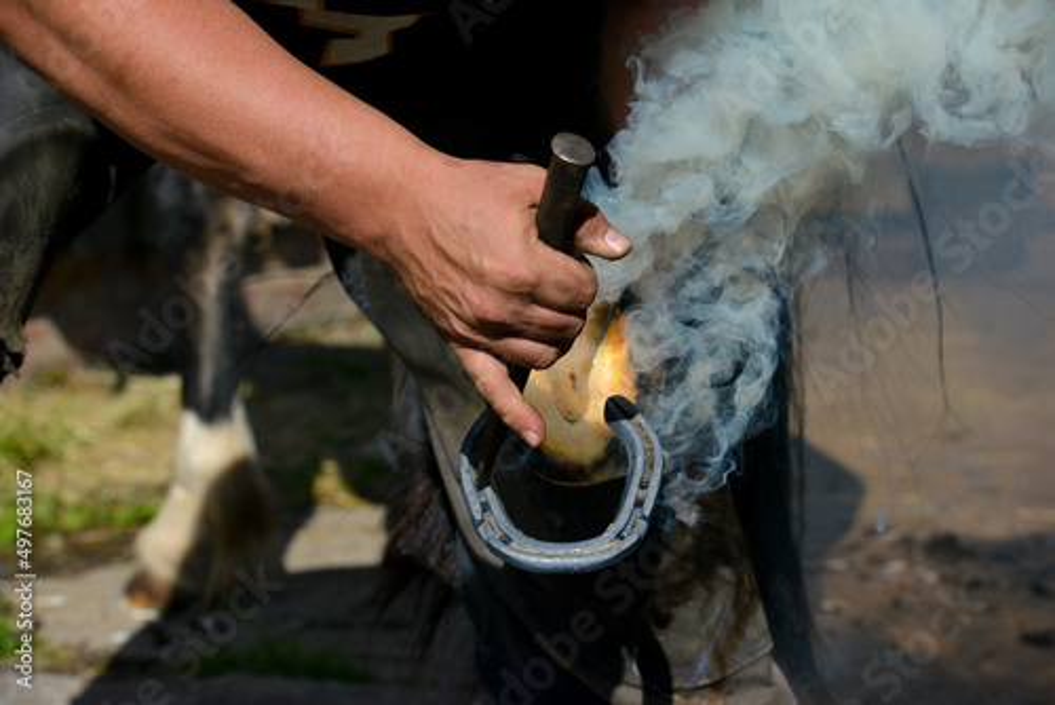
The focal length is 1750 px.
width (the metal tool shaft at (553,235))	0.020 meters
